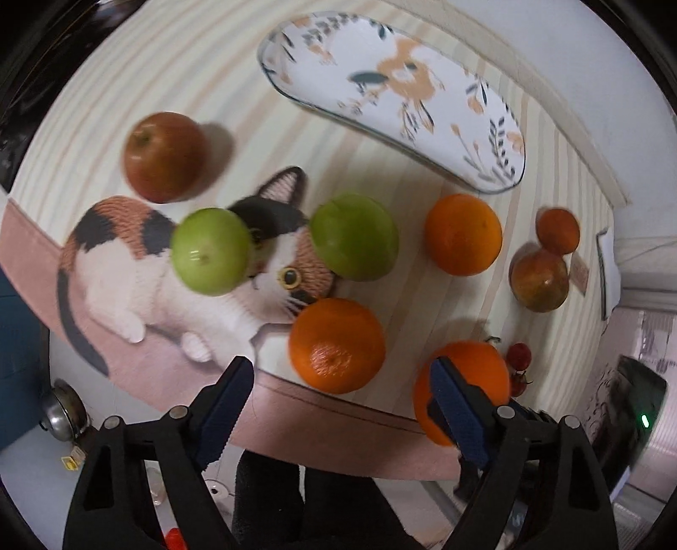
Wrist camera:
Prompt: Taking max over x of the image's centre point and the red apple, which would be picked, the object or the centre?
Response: the centre

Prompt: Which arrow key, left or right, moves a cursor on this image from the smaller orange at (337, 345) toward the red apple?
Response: left

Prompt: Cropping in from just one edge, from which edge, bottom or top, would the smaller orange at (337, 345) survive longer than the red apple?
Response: top

